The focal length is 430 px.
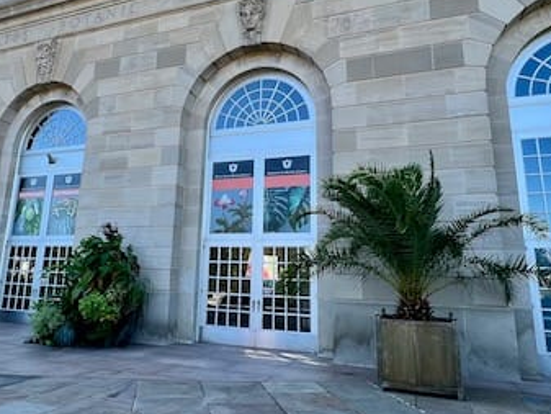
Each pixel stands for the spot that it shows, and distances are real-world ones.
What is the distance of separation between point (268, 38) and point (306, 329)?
5.41m

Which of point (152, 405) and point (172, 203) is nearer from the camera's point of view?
point (152, 405)

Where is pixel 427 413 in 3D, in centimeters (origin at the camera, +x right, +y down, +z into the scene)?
(144, 198, 440)

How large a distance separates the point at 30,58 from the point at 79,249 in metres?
5.53

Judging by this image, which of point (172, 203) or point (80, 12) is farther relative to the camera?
point (80, 12)

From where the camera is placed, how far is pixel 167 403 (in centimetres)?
418

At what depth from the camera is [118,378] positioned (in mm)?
5055

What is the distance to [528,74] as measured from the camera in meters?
7.25

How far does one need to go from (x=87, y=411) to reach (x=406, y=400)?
127 inches

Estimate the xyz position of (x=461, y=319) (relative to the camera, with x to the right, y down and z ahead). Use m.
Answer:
(2.56, 1.56, 6.36)

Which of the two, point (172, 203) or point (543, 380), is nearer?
point (543, 380)

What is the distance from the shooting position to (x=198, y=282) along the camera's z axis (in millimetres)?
8075

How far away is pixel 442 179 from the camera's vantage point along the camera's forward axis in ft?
22.1

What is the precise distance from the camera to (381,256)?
5.54 meters

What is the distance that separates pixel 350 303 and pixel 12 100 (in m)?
8.99

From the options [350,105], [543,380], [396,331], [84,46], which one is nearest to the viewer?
[396,331]

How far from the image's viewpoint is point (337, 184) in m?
5.59

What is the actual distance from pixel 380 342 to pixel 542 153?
413cm

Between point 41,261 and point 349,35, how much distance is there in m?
8.06

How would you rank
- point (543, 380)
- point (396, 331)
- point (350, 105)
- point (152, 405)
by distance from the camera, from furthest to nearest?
point (350, 105) → point (543, 380) → point (396, 331) → point (152, 405)

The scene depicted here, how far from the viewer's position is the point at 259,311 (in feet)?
25.4

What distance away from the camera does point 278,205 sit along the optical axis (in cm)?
802

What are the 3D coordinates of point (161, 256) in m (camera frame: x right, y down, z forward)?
(-2.19, 0.91, 7.93)
